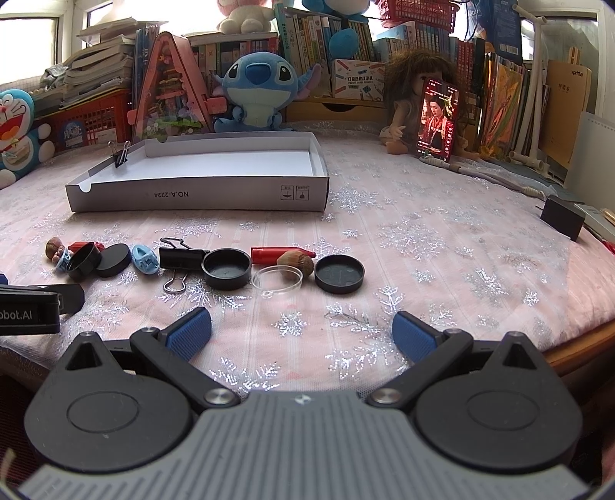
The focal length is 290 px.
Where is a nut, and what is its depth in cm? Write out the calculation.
Position in the image: (295, 262)
Edge pixels: (282, 254), (313, 269)
Apparent span = sqrt((313 - 282)^2 + (269 - 254)^2) = 34 px
Physical span ≈ 2.3 cm
Depth = focal length * physical span / apparent span = 290 * 2.3 / 34 = 19.6 cm
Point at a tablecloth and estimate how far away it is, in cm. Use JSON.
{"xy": [442, 238], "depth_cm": 23.9}
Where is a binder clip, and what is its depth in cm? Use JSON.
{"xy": [120, 154], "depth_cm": 35.2}
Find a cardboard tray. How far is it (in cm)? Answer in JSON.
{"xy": [200, 198], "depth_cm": 25.8}
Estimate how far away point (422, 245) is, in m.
0.227
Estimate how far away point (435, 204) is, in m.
0.301
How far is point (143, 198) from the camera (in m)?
0.254
